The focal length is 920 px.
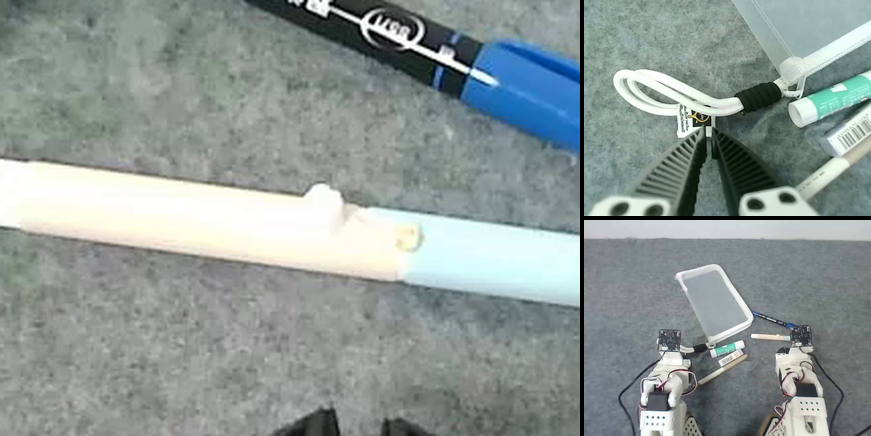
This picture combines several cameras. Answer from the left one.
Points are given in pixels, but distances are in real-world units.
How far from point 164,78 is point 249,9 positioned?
21mm

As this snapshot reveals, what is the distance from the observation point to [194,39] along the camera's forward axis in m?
0.18

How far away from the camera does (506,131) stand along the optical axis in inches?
6.57

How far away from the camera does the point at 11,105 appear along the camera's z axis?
0.18m

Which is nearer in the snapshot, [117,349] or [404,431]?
[404,431]

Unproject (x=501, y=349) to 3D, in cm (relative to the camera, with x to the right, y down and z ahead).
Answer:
(3.6, 2.2, 15.2)

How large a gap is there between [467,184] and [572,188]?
0.02 m

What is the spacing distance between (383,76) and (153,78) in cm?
4.2

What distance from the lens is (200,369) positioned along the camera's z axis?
0.15 meters

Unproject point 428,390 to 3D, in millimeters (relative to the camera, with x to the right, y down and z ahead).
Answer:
(23, 29, 150)

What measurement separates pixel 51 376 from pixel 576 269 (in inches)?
3.48

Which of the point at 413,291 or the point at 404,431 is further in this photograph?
the point at 413,291

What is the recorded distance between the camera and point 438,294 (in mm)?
156

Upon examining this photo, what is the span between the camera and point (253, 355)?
0.15 metres

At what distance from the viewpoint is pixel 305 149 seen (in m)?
0.17

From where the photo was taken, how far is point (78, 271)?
16.3 centimetres

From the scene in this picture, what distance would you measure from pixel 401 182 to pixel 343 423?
4.4 cm

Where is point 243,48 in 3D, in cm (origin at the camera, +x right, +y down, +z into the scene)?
(-0.8, -3.2, 17.8)

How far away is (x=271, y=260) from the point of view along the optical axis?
6.09 inches
